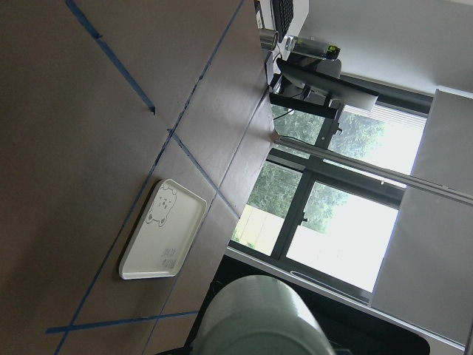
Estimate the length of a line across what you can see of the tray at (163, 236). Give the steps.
True span ≈ 22.4 cm
Edges: (145, 277), (185, 187)
Apparent span = √((185 - 145)² + (277 - 187)²) = 98 px
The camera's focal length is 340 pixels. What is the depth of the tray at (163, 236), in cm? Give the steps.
Distance from the camera = focal length × true span / apparent span = 340 × 22.4 / 98 = 77.7 cm
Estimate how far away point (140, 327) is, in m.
0.87
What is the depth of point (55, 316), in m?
0.54
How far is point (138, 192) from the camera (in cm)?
64.6
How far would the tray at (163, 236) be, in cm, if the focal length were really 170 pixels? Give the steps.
Distance from the camera = focal length × true span / apparent span = 170 × 22.4 / 98 = 38.9 cm
